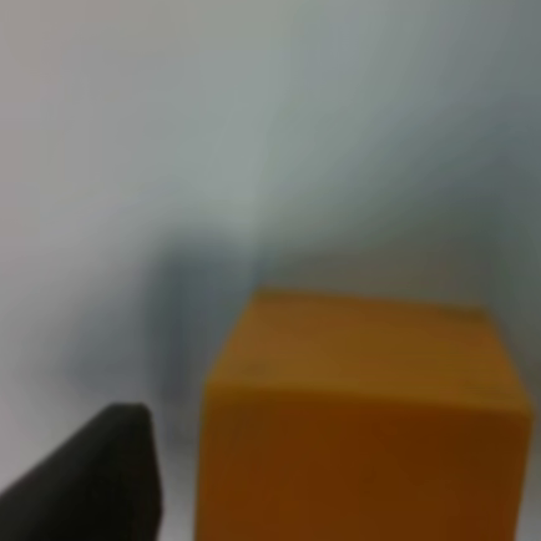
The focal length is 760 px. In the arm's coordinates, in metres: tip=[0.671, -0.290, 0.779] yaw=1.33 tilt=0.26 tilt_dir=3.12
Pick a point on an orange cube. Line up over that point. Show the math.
Orange cube: at (365, 416)
Spot straight below the gripper: (377, 431)
Error right in the image ~ -0.002 m
Error up in the image ~ 0.012 m
Image right, in the arm's axes = (cos(yaw), sin(yaw)) = (cos(1.33), sin(1.33)) = (0.238, 0.971)
Image up, in the arm's axes = (-sin(yaw), cos(yaw)) = (-0.971, 0.238)
Move = error right * image right + error up * image up = -0.002 * (0.238, 0.971) + 0.012 * (-0.971, 0.238) = (-0.012, 0.001) m
New position = tip + move = (0.671, -0.290) + (-0.012, 0.001) = (0.659, -0.289) m
Length of the move = sqrt((-0.012)**2 + 0.001**2) = 0.012 m
Lined up already (within 0.02 m)? 0.012 < 0.02, so yes
